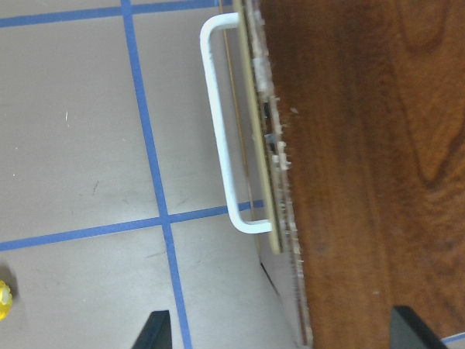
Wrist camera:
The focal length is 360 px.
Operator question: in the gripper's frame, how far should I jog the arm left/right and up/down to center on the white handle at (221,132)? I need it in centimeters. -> Aligning the claw with the white handle at (221,132) in the end effector's frame takes 3.7 cm left and 8.7 cm up.
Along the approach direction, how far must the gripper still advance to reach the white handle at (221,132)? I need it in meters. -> About 0.138 m, forward only.
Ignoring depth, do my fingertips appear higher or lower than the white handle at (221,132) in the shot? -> The fingertips are lower in the shot.
